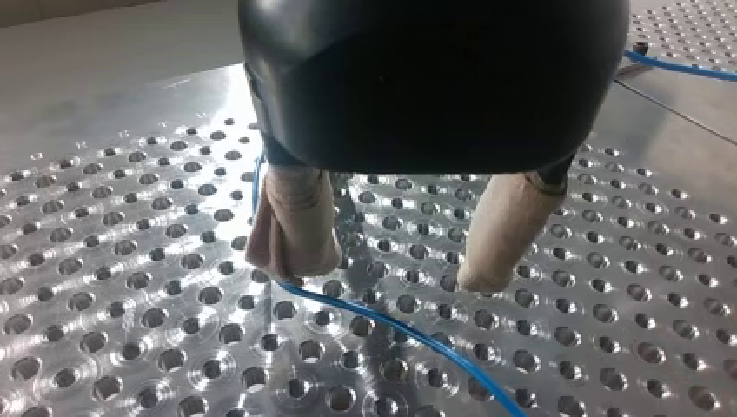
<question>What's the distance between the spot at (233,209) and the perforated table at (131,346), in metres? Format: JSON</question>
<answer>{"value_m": 0.074}</answer>
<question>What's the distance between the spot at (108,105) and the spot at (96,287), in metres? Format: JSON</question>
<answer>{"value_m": 0.136}</answer>
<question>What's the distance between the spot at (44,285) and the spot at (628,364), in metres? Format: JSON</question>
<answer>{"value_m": 0.209}</answer>
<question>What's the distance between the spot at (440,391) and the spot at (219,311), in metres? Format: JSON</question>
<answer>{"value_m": 0.082}</answer>
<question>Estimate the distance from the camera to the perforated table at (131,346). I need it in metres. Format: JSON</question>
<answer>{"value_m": 0.176}</answer>
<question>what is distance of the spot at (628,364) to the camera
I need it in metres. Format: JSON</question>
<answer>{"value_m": 0.180}</answer>
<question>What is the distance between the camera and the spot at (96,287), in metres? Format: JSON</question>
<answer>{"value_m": 0.195}</answer>
